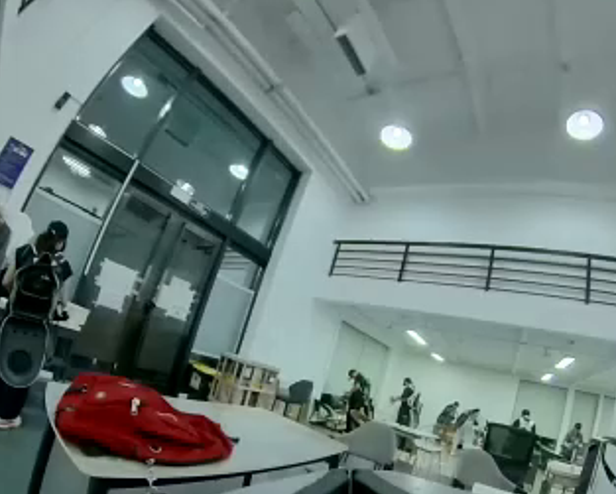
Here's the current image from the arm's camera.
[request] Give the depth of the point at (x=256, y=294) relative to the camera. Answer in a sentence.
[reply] The point at (x=256, y=294) sits about 509 centimetres away.
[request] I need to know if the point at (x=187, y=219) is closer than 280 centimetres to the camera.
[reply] no
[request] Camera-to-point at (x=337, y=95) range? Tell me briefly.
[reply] Somewhere near 503 centimetres.
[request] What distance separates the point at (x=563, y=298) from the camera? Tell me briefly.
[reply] Somewhere near 332 centimetres.
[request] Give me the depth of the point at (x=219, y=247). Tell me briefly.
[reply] 463 centimetres or so.
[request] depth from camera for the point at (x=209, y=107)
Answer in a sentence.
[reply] The camera is 455 centimetres from the point at (x=209, y=107).
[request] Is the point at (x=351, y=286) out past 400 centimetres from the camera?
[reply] yes
